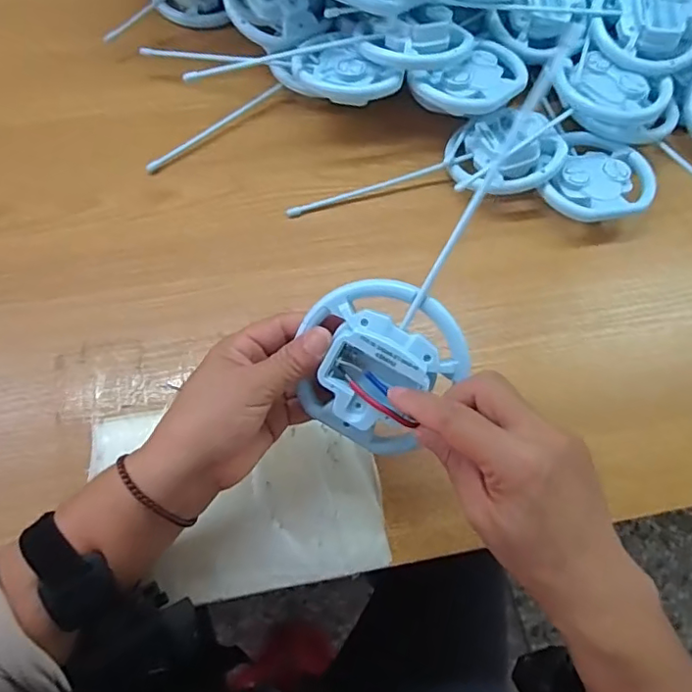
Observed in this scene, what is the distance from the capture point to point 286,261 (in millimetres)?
487

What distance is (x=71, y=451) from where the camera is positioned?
0.41m

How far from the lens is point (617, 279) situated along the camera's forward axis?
490 millimetres

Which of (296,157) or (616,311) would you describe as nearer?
(616,311)

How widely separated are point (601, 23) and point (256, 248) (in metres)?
0.37

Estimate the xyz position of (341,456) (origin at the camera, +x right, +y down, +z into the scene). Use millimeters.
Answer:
(-3, 81, 410)

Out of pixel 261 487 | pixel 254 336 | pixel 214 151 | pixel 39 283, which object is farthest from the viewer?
pixel 214 151

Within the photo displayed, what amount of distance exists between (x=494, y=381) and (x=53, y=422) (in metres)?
0.33

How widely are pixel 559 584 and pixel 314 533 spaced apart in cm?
17.6

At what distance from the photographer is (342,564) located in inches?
14.83

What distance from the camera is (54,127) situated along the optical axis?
0.59m

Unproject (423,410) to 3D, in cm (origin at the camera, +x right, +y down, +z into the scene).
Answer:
(4.0, 3.3, 28.7)

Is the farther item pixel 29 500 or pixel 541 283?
pixel 541 283

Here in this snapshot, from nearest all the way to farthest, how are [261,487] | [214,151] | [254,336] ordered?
[254,336], [261,487], [214,151]

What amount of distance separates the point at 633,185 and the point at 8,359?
0.55m

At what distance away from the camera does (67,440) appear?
41.4 centimetres

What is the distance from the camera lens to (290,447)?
0.41 metres

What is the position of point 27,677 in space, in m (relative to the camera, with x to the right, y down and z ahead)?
(-0.170, 0.177, 0.299)

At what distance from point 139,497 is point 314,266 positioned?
0.25 metres

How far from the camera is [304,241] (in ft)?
1.61

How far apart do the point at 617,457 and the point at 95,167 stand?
1.691 feet

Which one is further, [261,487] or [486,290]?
[486,290]

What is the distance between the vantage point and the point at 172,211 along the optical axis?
0.49m
